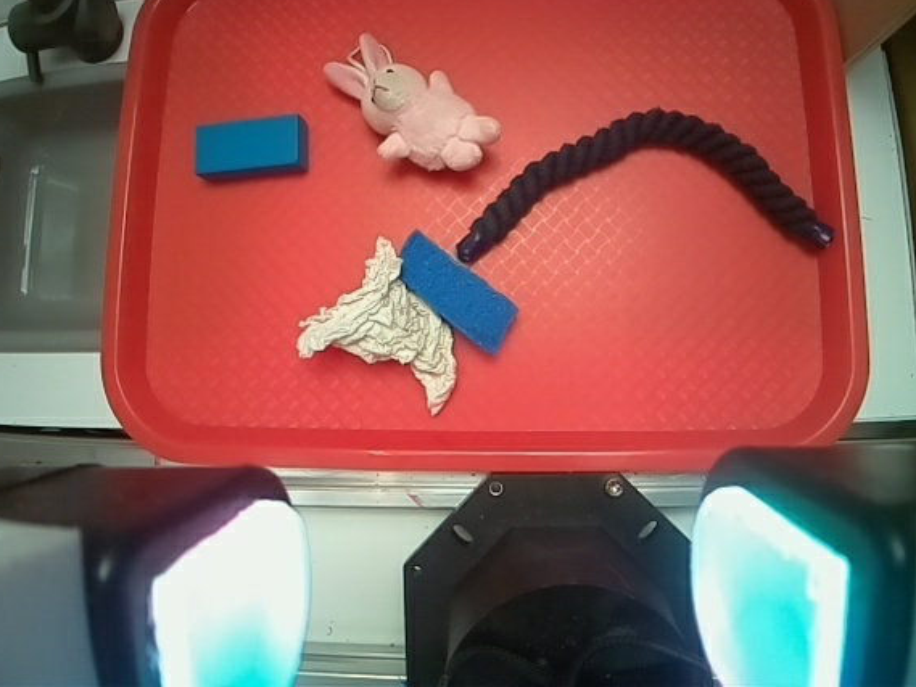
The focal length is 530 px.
Suppose a bug flipped the camera feed horizontally. Would the block @ x=251, y=145 then show up to the right or left of the bunny?
right
Turn this picture upside down. Is the bunny then on the right or left of the block @ x=251, y=145?
left
